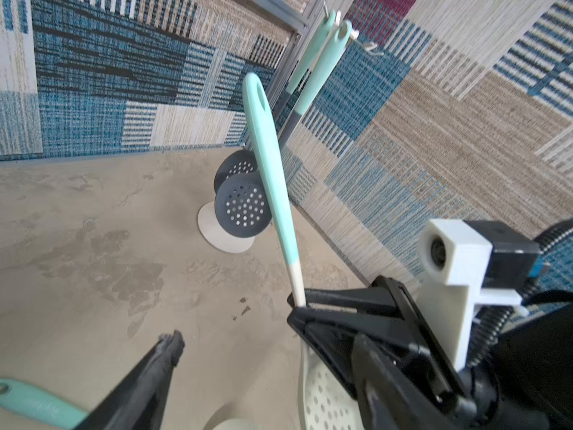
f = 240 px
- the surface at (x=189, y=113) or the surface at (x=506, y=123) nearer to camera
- The surface at (x=506, y=123).
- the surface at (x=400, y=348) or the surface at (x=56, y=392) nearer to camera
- The surface at (x=400, y=348).
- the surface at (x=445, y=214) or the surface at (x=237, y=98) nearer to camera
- The surface at (x=445, y=214).
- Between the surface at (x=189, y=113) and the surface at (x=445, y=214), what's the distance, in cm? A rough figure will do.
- 67 cm.
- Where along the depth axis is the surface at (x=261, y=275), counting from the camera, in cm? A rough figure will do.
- 52 cm.
